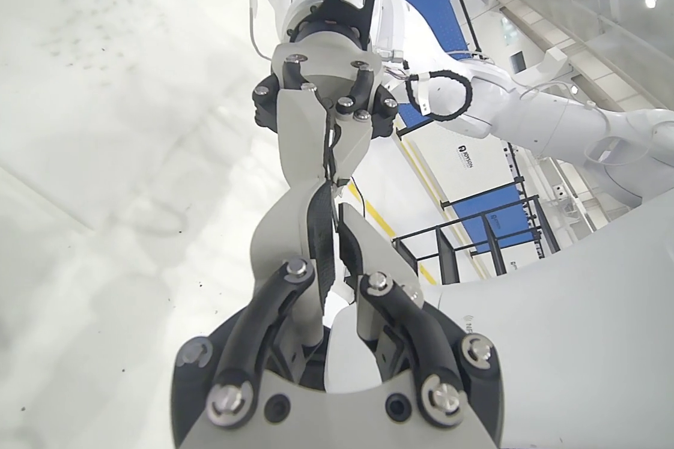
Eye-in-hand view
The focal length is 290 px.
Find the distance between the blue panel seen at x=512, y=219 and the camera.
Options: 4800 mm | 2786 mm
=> 2786 mm
